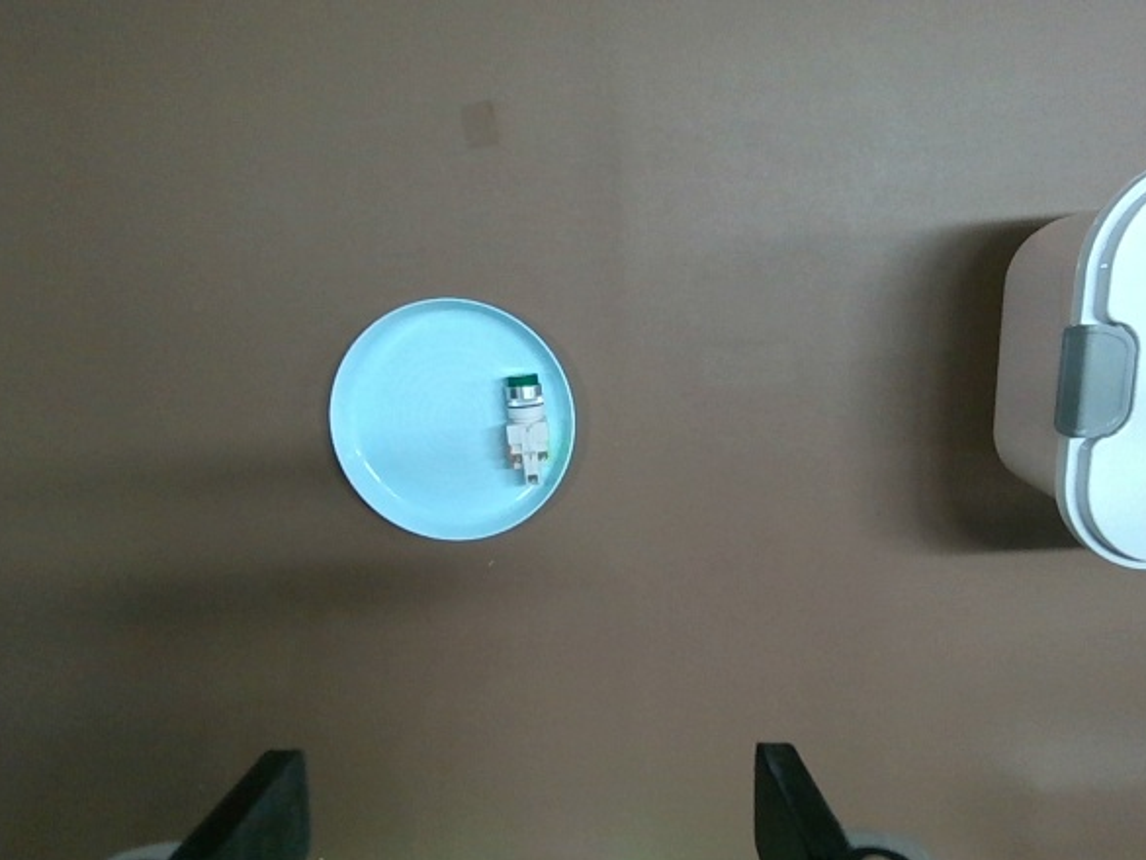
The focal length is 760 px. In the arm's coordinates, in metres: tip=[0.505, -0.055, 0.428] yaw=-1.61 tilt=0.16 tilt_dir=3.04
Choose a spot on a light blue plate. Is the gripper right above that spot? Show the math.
Light blue plate: at (417, 405)
Spot straight below the gripper: (574, 422)
Offset right in the picture ≈ -0.120 m
Offset up in the picture ≈ 0.016 m
Picture right, in the arm's axes = (cos(yaw), sin(yaw)) = (cos(-1.61), sin(-1.61)) = (-0.039, -0.999)
Picture up, in the arm's axes = (-sin(yaw), cos(yaw)) = (0.999, -0.039)
Move = offset right · picture right + offset up · picture up = -0.120 · (-0.039, -0.999) + 0.016 · (0.999, -0.039) = (0.021, 0.119) m
New position = tip + move = (0.505, -0.055) + (0.021, 0.119) = (0.526, 0.064) m
Distance to move = √(0.021² + 0.119²) = 0.121 m
Lined up (within 0.02 m)? 0.121 ≥ 0.02, so no
